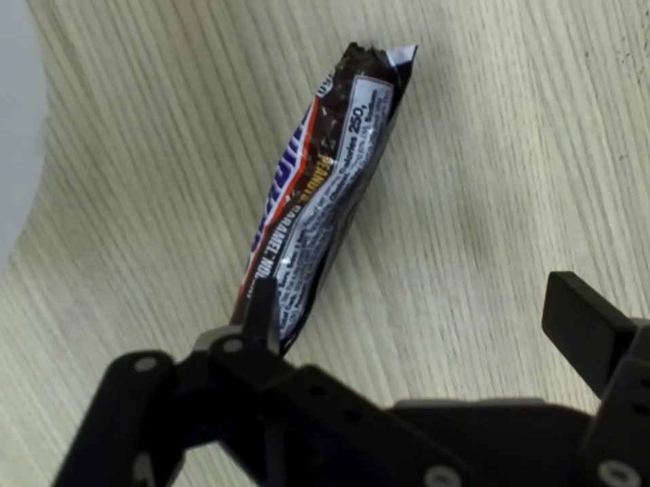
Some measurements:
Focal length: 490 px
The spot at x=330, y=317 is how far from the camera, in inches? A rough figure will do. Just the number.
8

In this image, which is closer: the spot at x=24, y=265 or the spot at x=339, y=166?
spot at x=339, y=166

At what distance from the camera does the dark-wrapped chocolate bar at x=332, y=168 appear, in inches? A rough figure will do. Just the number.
7

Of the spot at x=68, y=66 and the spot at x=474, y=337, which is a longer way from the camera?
spot at x=474, y=337

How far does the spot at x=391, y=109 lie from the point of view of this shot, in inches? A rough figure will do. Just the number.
6

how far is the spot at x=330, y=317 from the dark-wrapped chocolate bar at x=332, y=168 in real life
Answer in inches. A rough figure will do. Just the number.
3

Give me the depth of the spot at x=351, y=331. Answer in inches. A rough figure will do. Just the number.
8

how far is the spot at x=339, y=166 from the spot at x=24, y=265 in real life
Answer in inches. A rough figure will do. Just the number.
5

